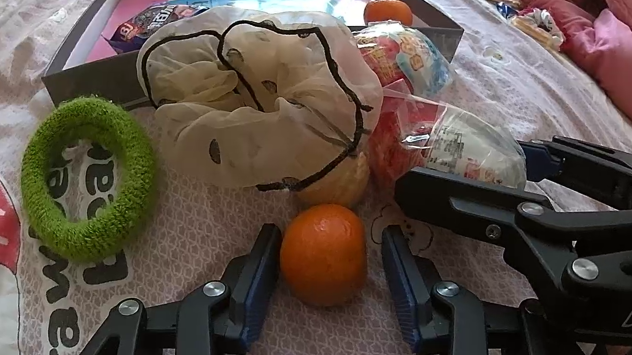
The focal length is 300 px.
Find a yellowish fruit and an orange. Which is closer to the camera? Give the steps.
Yellowish fruit: pixel (339, 181), depth ≈ 11.3 cm
Orange: pixel (323, 254), depth ≈ 9.2 cm
Compare the depths: 9.2 < 11.3
Closer: orange
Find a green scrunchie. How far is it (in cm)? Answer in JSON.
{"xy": [89, 181], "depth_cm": 10.3}
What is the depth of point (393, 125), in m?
0.120
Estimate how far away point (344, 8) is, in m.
0.270
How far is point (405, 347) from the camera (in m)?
0.093
